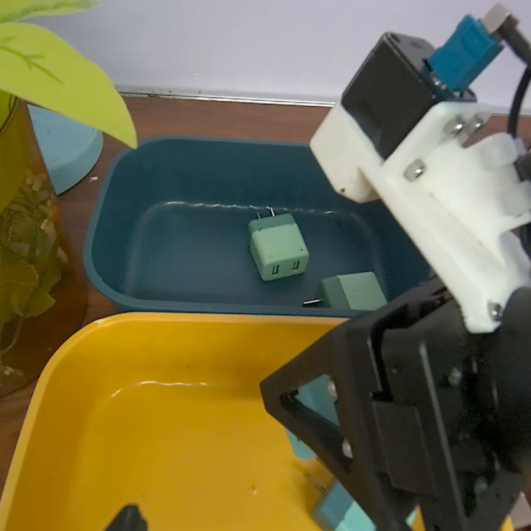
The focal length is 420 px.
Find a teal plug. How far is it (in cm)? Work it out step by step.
Pixel: (275, 238)
Edges: (271, 216), (285, 277)
Apparent size = √((285 − 271)² + (277 − 216)²) = 63 px
Actual size ≈ 5.0 cm
Depth = focal length × actual size / apparent size = 420 × 5.0 / 63 = 33.3 cm
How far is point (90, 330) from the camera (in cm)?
25.1
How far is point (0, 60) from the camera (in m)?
0.109
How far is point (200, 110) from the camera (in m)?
0.498
